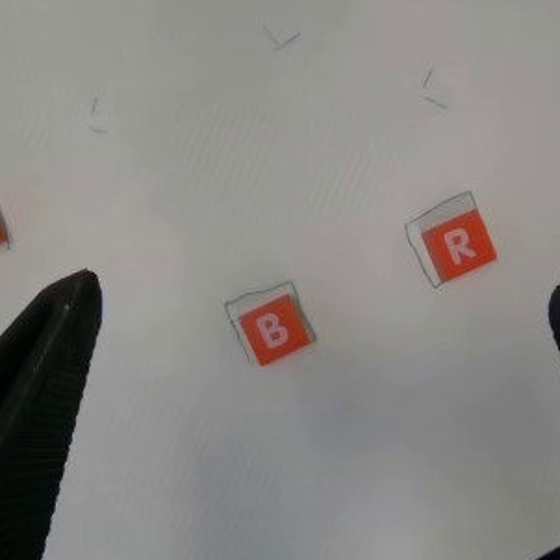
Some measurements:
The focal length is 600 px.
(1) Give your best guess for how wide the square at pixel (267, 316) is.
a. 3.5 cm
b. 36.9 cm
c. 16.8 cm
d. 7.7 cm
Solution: a. 3.5 cm
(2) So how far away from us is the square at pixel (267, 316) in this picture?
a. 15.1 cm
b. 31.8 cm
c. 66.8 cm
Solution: b. 31.8 cm
